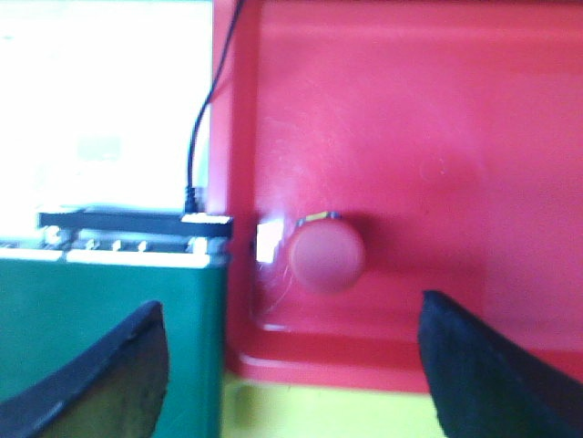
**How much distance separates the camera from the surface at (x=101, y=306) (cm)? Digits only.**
22.3

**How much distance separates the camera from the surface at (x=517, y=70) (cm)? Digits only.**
27.4

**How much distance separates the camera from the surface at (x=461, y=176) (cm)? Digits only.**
27.8

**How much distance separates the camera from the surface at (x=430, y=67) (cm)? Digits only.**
27.7

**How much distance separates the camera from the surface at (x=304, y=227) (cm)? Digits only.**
21.1

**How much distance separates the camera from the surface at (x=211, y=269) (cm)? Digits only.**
22.1

